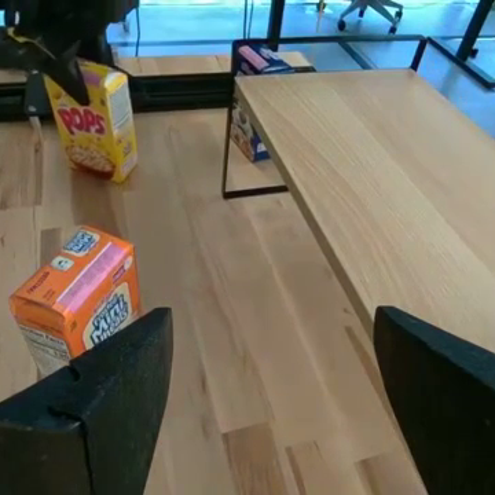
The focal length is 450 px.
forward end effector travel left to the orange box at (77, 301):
13.7 cm
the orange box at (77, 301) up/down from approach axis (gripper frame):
Down: 6.6 cm
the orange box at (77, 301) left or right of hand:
Left
